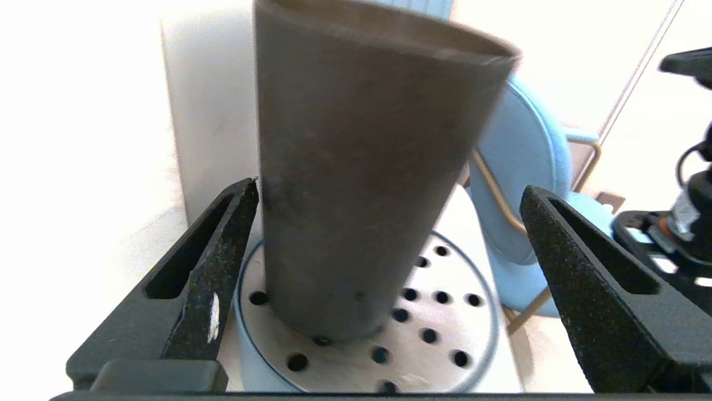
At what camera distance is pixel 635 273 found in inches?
3.35

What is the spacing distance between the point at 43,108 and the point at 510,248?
72.4 cm

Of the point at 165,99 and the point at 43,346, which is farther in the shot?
the point at 43,346

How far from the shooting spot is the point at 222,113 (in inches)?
5.59

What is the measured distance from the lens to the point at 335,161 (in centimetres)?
10.7

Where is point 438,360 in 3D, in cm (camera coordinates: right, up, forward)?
(3.5, -6.8, 15.9)

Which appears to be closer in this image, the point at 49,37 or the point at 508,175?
the point at 49,37

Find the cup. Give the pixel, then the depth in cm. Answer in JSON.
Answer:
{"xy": [356, 184], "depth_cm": 11.1}

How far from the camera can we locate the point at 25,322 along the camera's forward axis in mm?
134

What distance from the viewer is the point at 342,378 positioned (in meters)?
0.15

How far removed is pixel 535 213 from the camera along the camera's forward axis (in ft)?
0.38

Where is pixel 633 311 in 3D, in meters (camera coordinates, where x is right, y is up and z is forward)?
(0.055, -0.022, 0.073)

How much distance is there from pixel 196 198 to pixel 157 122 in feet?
0.12

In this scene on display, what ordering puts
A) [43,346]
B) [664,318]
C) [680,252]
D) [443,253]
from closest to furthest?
1. [664,318]
2. [43,346]
3. [443,253]
4. [680,252]

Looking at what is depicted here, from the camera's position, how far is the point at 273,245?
0.15 meters

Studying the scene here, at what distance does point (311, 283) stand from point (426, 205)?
55mm

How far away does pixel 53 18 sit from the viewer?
0.09 metres

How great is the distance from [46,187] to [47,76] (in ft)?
0.11
